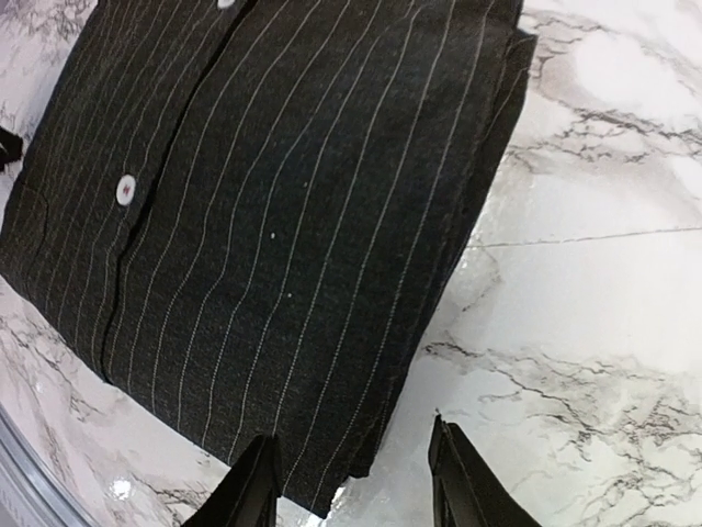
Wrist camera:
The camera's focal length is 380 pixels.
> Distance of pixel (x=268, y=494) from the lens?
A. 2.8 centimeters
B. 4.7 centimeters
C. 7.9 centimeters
C
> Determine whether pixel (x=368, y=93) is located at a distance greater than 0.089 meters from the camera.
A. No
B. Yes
B
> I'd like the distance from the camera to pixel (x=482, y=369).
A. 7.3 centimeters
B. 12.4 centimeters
B
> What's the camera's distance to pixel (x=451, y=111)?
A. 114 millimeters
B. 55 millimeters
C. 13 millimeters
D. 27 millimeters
A
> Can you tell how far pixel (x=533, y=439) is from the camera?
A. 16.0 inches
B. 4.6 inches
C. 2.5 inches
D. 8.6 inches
B
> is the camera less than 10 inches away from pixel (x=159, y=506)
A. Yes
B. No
A
